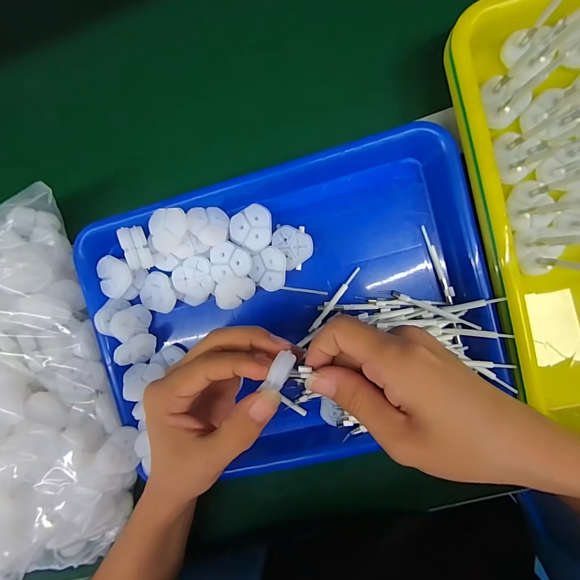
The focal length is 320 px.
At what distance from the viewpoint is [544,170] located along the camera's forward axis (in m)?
0.24

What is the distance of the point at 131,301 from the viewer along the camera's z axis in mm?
298

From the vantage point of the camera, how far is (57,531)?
0.874 feet

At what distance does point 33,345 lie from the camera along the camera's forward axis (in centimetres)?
26.9

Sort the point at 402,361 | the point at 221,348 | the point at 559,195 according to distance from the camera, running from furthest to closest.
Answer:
1. the point at 559,195
2. the point at 221,348
3. the point at 402,361

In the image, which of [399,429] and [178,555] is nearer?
[399,429]

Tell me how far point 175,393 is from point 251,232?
14.0 cm

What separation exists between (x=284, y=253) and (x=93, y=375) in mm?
201

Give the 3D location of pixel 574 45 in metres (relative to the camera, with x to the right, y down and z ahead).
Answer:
(0.208, -0.179, 0.235)

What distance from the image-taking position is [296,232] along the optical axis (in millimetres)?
272

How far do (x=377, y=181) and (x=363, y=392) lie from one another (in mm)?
181

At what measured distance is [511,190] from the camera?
0.25 m

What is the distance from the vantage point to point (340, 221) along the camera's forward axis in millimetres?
280

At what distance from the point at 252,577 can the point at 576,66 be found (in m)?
0.48

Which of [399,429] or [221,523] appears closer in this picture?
[399,429]

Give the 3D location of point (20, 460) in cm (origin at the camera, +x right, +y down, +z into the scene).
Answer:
(-21.2, 13.3, 24.5)

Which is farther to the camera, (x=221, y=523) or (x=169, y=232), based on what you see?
(x=221, y=523)

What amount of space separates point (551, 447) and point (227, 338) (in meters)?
0.19

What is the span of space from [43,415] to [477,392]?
317 millimetres

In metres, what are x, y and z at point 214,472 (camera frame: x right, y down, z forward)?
(-0.045, 0.109, 0.190)

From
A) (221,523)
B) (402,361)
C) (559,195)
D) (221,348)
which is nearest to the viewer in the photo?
(402,361)

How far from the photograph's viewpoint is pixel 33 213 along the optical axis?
267mm

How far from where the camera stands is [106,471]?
0.871 ft
